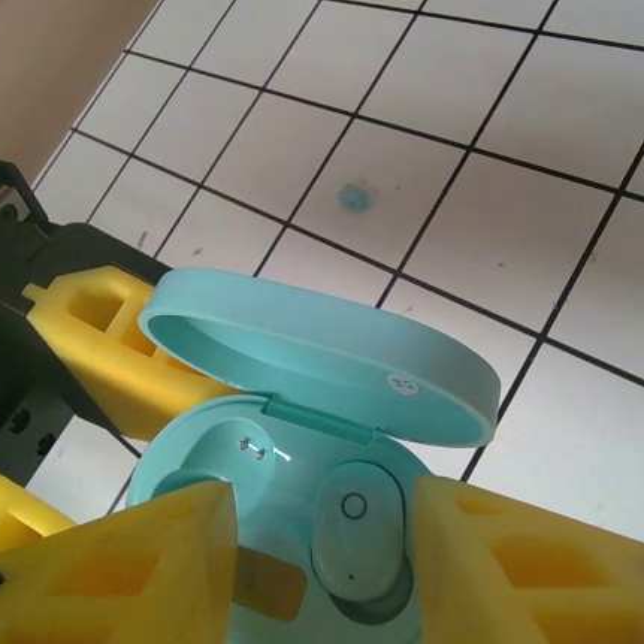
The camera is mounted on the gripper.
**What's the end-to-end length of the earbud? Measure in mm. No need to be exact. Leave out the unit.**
21

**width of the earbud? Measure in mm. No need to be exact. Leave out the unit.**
14

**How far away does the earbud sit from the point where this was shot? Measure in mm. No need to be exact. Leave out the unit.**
95

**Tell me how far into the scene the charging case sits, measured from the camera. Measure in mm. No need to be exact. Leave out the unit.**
102

